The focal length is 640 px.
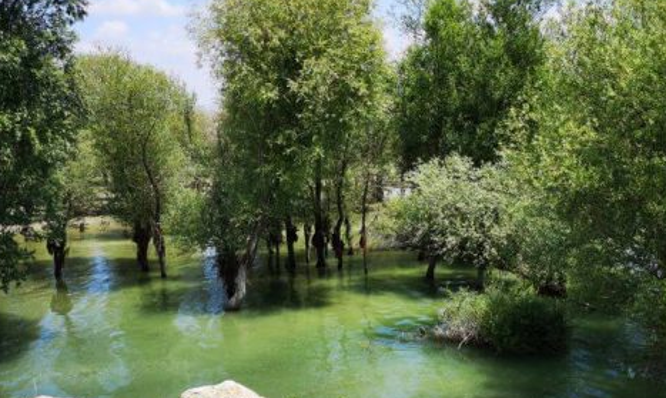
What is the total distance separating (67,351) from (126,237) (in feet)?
119

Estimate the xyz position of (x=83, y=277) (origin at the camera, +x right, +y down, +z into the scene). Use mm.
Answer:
(-16073, 5184, 43658)

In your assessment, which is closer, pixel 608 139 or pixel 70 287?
pixel 608 139

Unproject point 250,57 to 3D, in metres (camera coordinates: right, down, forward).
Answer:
(-3.98, -6.92, 32.93)

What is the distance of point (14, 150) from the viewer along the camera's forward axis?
26.7m

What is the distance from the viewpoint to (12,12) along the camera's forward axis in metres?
27.0

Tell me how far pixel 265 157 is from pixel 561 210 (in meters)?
19.3

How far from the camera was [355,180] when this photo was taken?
48.7 m

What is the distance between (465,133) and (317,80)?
1654 cm

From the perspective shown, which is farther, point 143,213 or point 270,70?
point 143,213

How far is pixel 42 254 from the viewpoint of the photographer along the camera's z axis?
53880mm

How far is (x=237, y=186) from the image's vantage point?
34725 mm

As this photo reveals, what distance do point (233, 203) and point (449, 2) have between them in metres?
23.9

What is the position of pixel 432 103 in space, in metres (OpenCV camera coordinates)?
(7.35, -6.96, 46.89)

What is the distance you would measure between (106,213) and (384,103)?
2137 centimetres

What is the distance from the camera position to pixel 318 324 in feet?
100

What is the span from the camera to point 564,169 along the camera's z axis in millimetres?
17974

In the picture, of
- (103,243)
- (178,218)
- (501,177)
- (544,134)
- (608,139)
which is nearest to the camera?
(608,139)

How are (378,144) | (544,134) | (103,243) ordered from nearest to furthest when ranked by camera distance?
1. (544,134)
2. (378,144)
3. (103,243)

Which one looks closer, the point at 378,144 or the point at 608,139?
the point at 608,139

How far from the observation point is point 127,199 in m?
42.6

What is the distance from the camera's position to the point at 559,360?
2419cm

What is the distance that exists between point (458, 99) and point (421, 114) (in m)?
3.12
